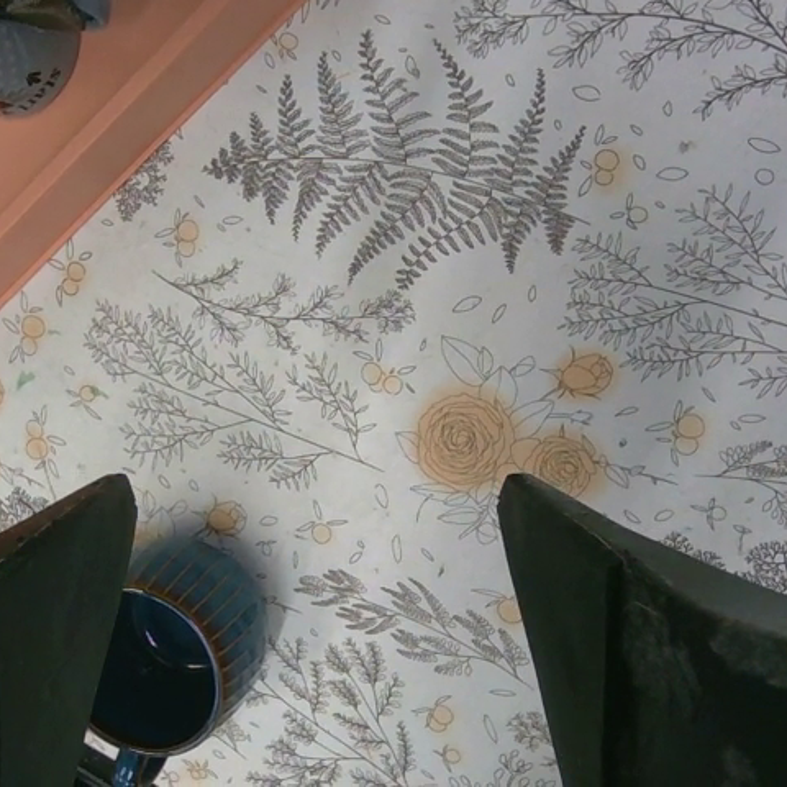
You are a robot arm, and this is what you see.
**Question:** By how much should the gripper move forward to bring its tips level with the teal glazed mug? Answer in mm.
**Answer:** Approximately 44 mm.

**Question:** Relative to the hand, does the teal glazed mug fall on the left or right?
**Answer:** Looks like left.

